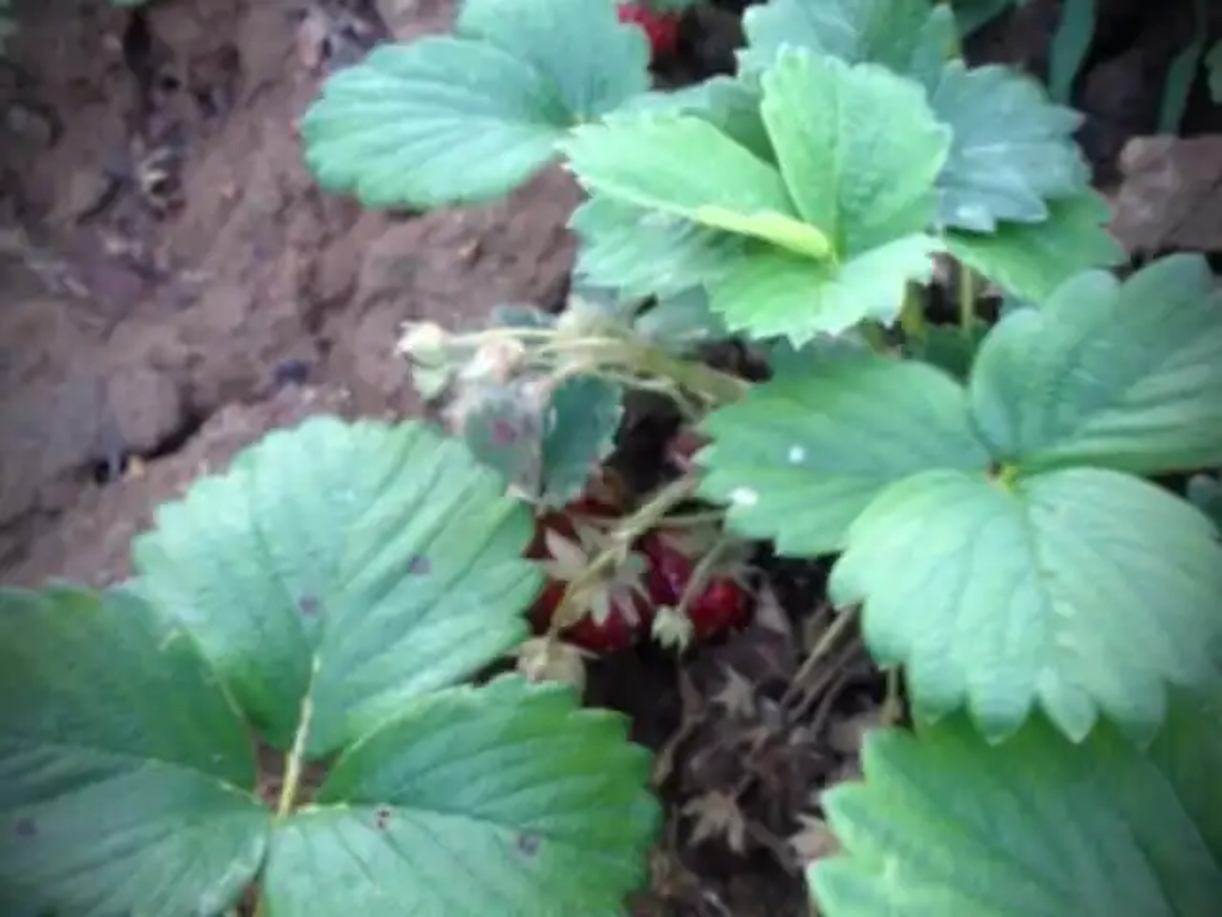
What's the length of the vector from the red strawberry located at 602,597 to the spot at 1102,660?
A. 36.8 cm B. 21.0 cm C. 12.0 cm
C

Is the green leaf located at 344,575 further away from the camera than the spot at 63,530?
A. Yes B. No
B

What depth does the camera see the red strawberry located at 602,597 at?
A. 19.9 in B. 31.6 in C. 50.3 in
A

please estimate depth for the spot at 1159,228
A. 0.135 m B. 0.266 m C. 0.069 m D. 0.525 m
D

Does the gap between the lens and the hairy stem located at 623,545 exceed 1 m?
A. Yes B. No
B

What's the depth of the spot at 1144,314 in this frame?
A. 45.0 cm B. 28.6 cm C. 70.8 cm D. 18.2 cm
A

